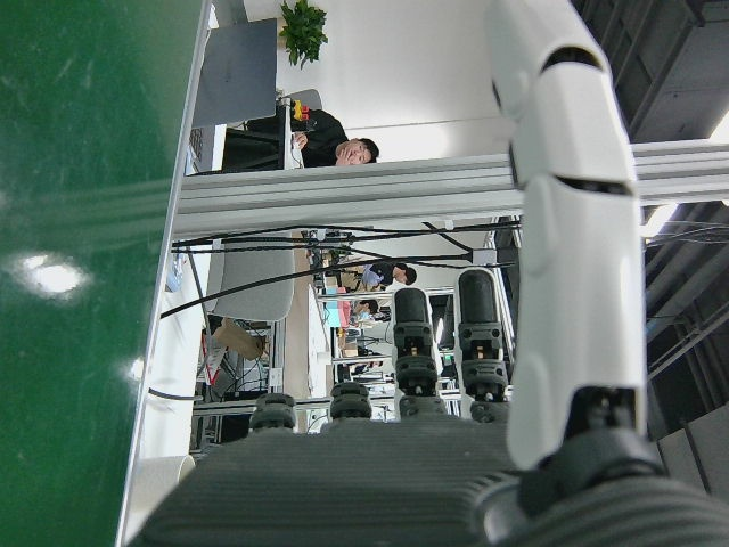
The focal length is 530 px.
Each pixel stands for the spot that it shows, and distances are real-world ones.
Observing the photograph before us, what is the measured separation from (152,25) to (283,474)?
0.355 metres

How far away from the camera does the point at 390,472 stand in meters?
0.086

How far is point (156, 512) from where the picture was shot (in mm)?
77

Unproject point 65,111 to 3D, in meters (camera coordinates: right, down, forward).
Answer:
(-0.134, -0.074, 0.235)

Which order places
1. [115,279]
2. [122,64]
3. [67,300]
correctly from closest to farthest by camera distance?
[67,300]
[115,279]
[122,64]

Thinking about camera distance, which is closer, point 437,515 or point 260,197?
point 437,515

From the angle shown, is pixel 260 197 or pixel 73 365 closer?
pixel 73 365

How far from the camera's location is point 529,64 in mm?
91

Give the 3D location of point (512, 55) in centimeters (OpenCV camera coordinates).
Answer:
(2.7, -4.0, 9.6)

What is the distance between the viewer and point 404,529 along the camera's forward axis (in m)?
0.071

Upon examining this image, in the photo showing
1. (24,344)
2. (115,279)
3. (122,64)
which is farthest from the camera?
(122,64)

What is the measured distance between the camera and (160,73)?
1.173 ft

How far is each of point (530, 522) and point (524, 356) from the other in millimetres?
23

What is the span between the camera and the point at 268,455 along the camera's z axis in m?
0.091

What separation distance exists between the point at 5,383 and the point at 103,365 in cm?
6.9

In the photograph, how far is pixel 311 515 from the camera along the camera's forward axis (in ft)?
0.244

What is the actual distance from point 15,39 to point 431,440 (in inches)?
8.65

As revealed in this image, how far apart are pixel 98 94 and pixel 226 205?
230mm

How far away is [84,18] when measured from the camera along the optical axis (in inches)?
10.19

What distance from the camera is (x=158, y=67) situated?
1.168 feet

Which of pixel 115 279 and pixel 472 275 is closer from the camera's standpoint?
pixel 472 275

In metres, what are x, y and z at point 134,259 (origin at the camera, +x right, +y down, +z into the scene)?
(-0.129, -0.010, 0.296)

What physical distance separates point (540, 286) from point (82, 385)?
220 millimetres
